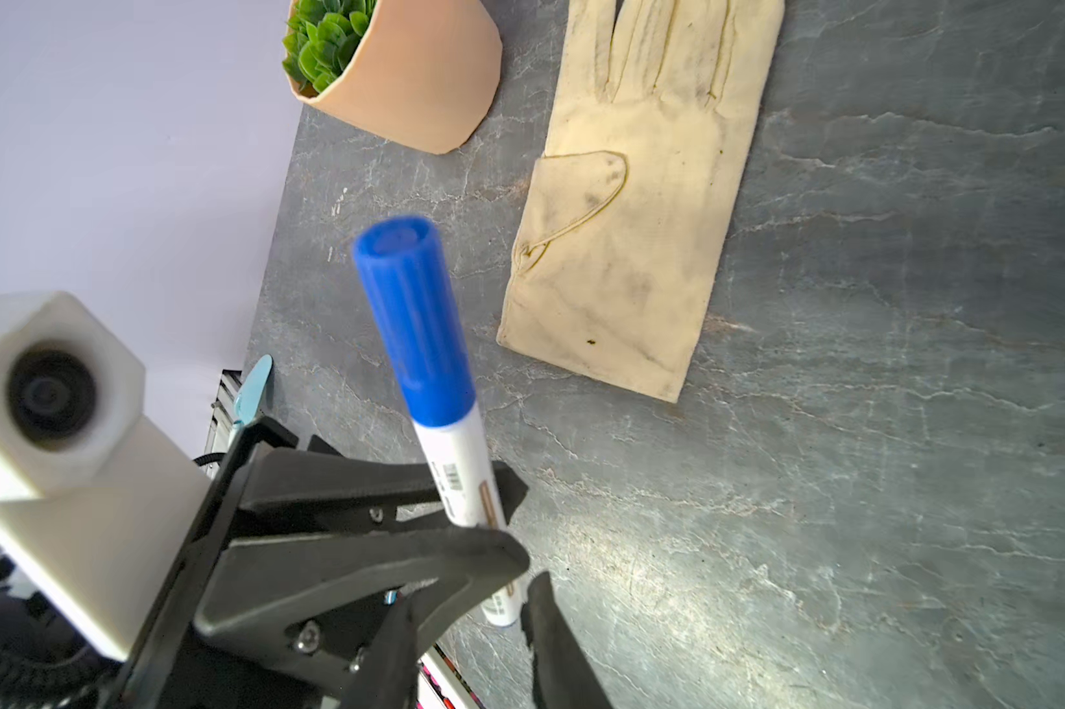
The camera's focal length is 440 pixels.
Operator: Ranked by vertical place in the image, with rank 1 nearest the top edge, which of the glove or the blue cap @ (429, 312) has the higher-numbered rank?
Robot: The blue cap
Operator: Would a gripper moving from the glove to the blue cap @ (429, 312) need to go rightward in the frame?
Robot: No
Operator: If a robot cleared objects in order of distance from the camera, nearest first, would the blue cap @ (429, 312) be cleared before the glove?
Robot: Yes
Operator: After rotating the frame by 180°, which direction from the blue cap @ (429, 312), right or left, would you look to find the glove?
Robot: Left
Operator: For the blue cap @ (429, 312) and the glove to be equally far from the camera by moving only the blue cap @ (429, 312), should the blue cap @ (429, 312) go away from the camera or toward the camera?
Robot: Away from the camera
